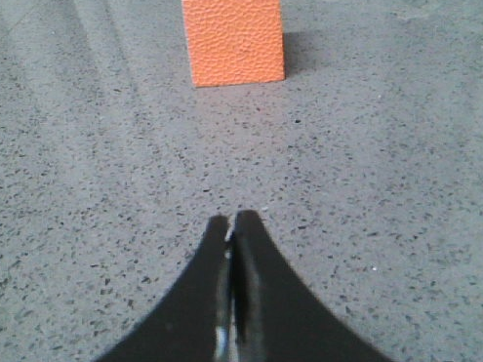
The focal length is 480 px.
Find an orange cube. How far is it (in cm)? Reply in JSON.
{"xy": [231, 3], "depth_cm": 28.7}
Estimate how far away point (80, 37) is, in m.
0.418
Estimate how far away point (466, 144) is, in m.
0.243
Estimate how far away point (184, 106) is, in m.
0.301
